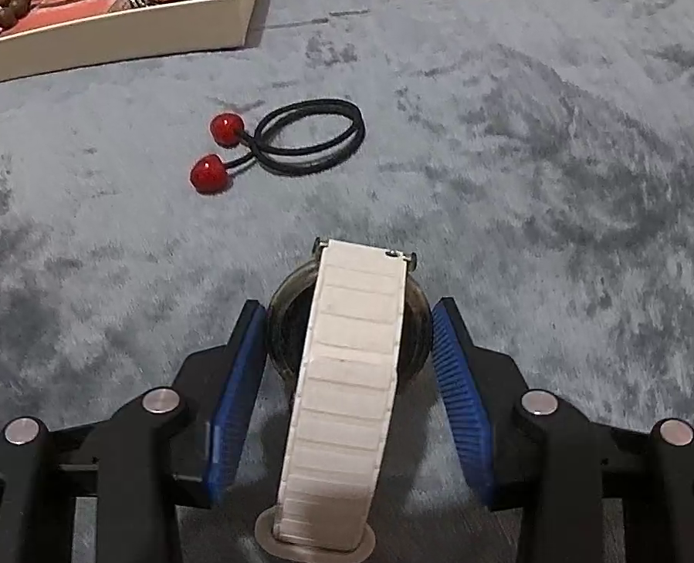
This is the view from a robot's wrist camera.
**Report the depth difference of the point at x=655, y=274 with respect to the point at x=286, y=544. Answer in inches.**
3.1 inches

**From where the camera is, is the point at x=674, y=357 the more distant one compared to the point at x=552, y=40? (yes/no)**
no

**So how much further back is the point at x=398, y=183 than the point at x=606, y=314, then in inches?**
1.2 inches

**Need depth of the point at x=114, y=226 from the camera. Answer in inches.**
7.2 inches

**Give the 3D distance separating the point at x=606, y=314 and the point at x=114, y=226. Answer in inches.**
7.8 inches

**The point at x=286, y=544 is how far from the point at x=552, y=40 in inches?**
11.6 inches

